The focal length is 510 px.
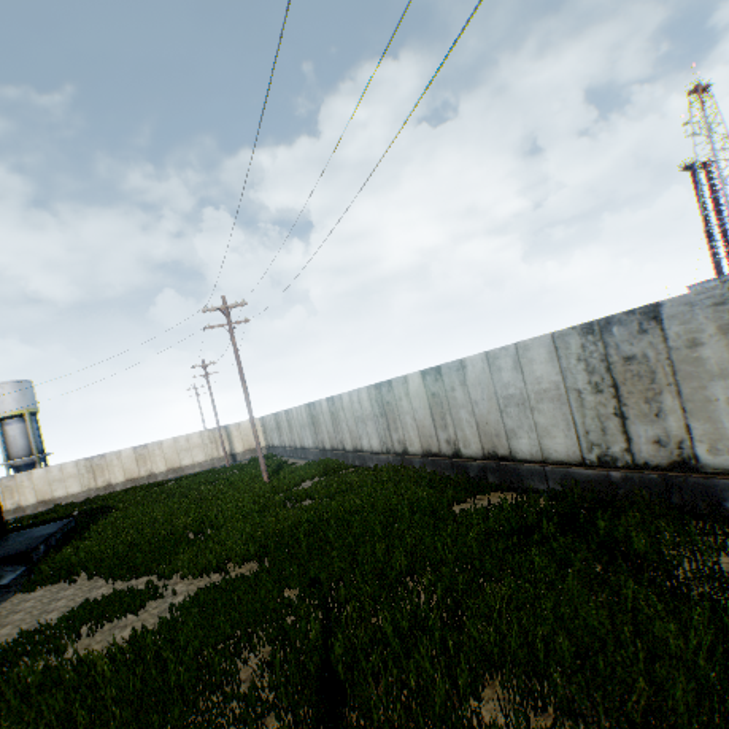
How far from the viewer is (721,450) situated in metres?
8.58

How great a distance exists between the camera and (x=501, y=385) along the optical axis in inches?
526

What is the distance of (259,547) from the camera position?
12.1m

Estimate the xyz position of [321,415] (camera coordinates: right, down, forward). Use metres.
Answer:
(-2.51, 3.00, 28.63)

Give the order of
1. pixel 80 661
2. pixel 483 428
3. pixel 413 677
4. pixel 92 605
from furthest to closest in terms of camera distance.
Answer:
pixel 483 428
pixel 92 605
pixel 80 661
pixel 413 677

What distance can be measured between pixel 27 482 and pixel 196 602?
133ft

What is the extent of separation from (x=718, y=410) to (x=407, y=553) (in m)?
5.65

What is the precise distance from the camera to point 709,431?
8713 millimetres

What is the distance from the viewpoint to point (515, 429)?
43.2 feet

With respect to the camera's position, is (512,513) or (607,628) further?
(512,513)

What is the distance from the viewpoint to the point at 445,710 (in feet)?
15.5

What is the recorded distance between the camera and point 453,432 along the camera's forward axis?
52.2 ft

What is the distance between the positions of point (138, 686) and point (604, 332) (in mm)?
9828

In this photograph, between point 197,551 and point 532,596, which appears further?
point 197,551

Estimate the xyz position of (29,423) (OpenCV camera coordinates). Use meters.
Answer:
(-32.68, 5.83, 46.23)

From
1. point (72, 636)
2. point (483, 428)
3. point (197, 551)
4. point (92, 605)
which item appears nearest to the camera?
point (72, 636)

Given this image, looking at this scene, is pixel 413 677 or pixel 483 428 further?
pixel 483 428

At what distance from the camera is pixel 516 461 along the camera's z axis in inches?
525

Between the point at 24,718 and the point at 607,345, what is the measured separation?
36.7 ft

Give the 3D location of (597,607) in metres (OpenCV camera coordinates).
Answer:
(2.84, 3.01, 6.35)

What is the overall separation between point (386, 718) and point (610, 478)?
7481 mm

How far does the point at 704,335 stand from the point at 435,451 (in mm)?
9699

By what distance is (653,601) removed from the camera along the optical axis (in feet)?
19.7
